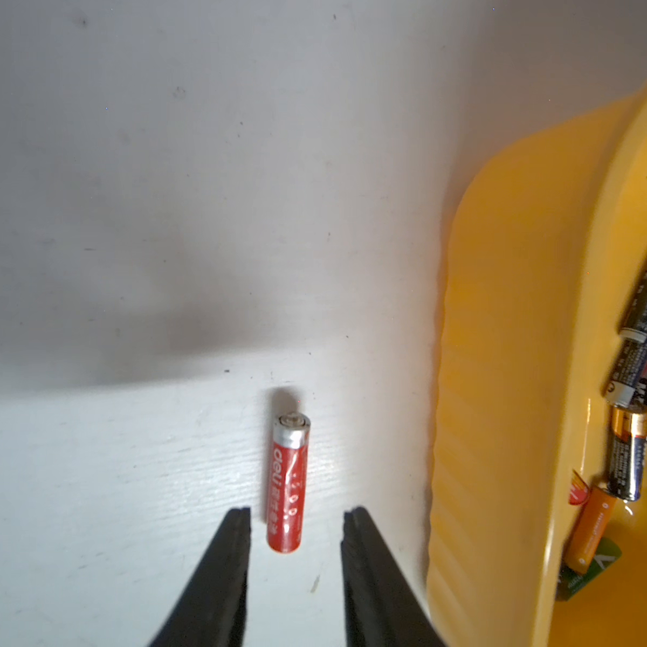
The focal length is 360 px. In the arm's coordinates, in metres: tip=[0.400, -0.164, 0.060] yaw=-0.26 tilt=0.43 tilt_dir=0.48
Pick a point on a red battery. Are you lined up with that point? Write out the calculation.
Red battery: at (288, 486)
Where the gripper would land: (266, 449)
Gap right in the picture ~ 0.006 m
Gap up in the picture ~ -0.012 m
Picture right, in the arm's axes = (cos(yaw), sin(yaw)) = (cos(-0.26), sin(-0.26)) = (0.966, -0.257)
Picture up, in the arm's axes = (-sin(yaw), cos(yaw)) = (0.257, 0.966)
Move = gap right * picture right + gap up * picture up = 0.006 * (0.966, -0.257) + (-0.012) * (0.257, 0.966) = (0.003, -0.013) m
Target = tip + move = (0.400, -0.164) + (0.003, -0.013) = (0.403, -0.177) m
Length of the move = sqrt(0.003**2 + (-0.013)**2) = 0.013 m
Lined up (within 0.02 m)? 0.013 < 0.02, so yes
